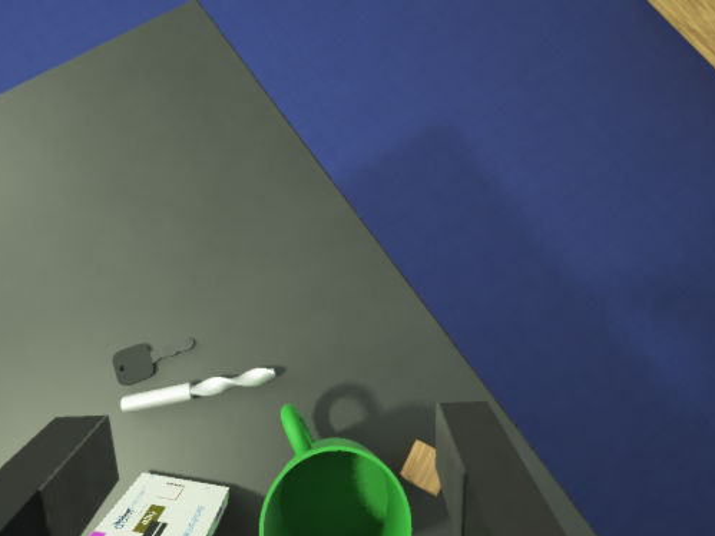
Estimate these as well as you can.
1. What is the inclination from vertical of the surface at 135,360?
About 90°.
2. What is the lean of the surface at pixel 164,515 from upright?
About 23°.
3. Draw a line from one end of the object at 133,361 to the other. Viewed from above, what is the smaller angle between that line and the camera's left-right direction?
About 22°.
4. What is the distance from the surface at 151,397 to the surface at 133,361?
About 3.3 cm.
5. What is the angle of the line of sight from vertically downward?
About 16°.
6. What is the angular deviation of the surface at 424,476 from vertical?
About 89°.
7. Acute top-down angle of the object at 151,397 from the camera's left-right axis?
About 12°.
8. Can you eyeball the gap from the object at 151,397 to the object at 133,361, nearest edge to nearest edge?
About 0.8 cm.
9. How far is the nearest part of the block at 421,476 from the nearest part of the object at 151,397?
About 11.2 cm.
